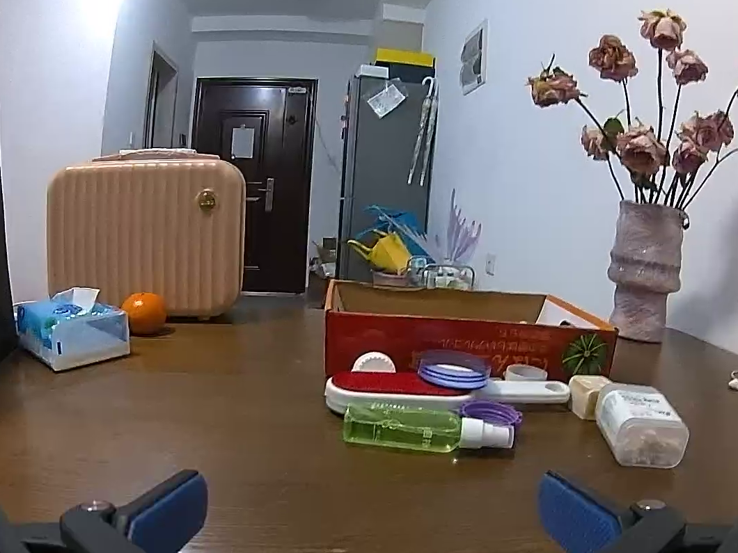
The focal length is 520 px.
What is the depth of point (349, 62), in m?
4.542
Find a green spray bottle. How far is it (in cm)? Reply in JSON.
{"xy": [411, 430], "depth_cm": 38.6}
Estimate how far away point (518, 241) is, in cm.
193.3
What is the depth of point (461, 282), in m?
2.341
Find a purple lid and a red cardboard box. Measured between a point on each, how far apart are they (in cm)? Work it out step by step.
Purple lid: at (491, 412), depth ≈ 42.2 cm
Red cardboard box: at (467, 341), depth ≈ 53.8 cm
Offset in the image plane ≈ 6.0 cm
Depth offset = 53.8 − 42.2 = 11.6 cm
Distance = √(offset in the image plane² + depth offset²) = √(6.0² + 11.6²) = 13.1 cm
